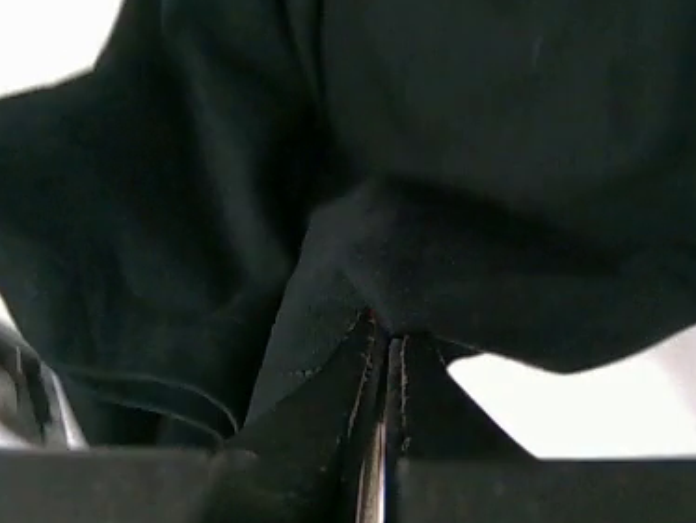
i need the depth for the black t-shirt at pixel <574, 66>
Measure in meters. Maybe 0.176 meters.
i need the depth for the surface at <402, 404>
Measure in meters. Maybe 0.094 meters.
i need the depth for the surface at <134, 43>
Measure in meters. Maybe 0.262 meters.
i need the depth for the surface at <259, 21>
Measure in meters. Maybe 0.238 meters.
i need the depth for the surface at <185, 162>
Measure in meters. Maybe 0.242 meters.
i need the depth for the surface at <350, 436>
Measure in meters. Maybe 0.084 meters.
